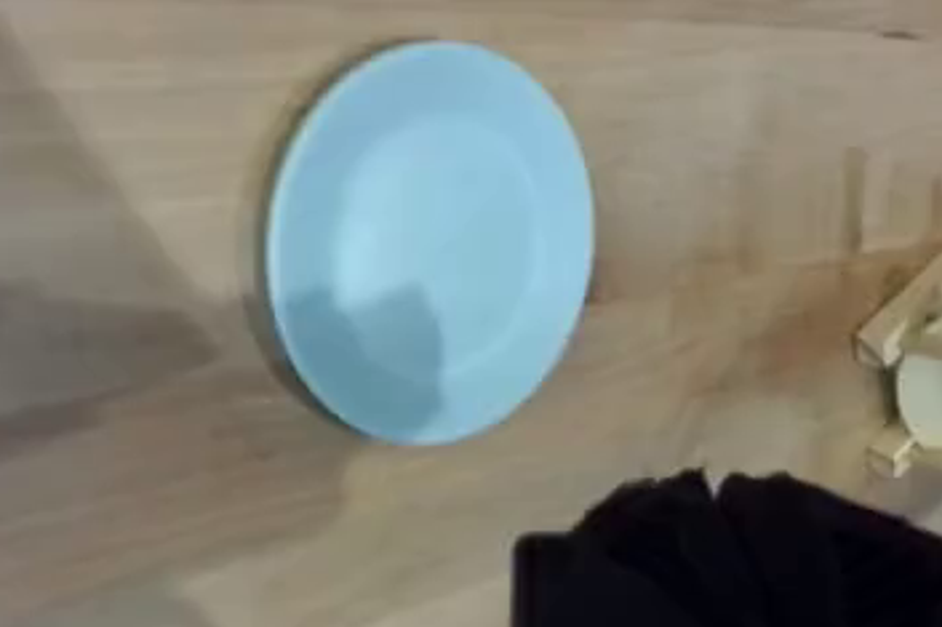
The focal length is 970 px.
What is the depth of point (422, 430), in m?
0.296
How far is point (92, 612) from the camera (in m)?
0.252
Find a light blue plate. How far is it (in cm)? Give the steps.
Pixel: (430, 212)
Edge pixels: (428, 44), (428, 441)
Apparent size = 441 - 44 = 397 px
Real size ~ 11.4 cm
Distance = focal length * real size / apparent size = 970 * 11.4 / 397 = 27.9 cm
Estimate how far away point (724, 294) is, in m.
0.381
